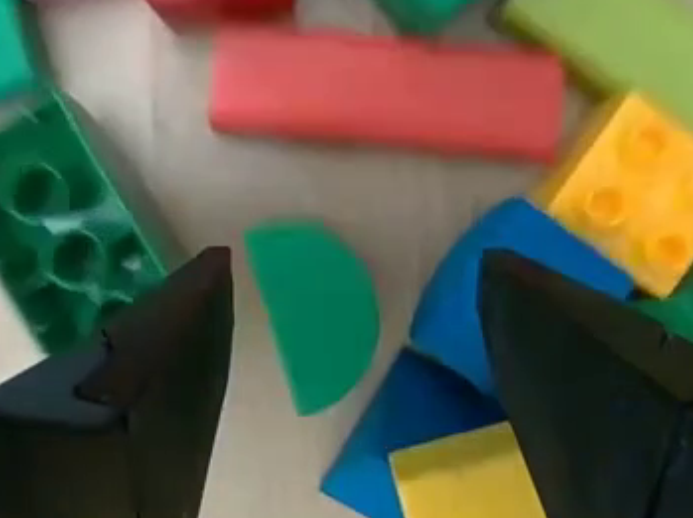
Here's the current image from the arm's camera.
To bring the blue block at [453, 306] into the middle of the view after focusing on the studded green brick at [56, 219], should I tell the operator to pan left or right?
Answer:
right
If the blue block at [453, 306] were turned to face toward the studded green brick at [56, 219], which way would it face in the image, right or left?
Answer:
left
